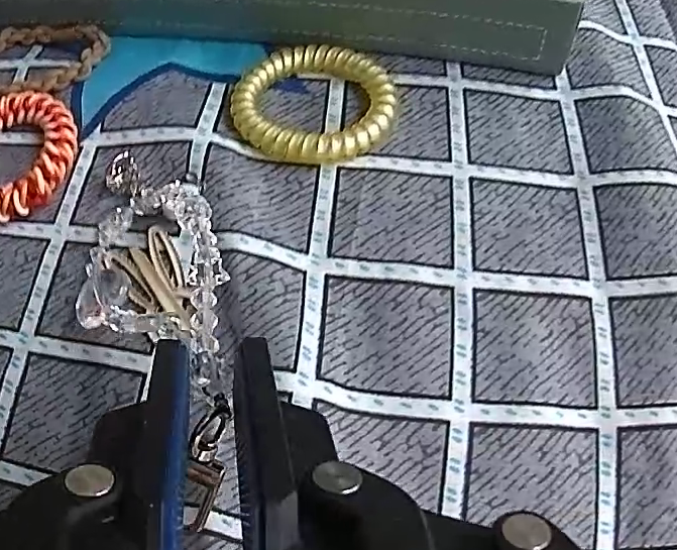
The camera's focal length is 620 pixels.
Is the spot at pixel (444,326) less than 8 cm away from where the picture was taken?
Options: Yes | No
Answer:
No
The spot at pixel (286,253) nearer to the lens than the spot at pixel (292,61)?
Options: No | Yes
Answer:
Yes
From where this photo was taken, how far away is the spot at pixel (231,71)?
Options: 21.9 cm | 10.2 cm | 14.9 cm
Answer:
21.9 cm
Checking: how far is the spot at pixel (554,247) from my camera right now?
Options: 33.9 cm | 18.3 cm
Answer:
18.3 cm
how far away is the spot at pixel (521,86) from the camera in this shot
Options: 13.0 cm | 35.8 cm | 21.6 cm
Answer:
21.6 cm
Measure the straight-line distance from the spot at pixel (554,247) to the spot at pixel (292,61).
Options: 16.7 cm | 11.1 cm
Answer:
11.1 cm
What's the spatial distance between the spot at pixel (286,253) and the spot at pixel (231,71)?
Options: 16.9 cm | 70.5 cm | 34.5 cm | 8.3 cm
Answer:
8.3 cm
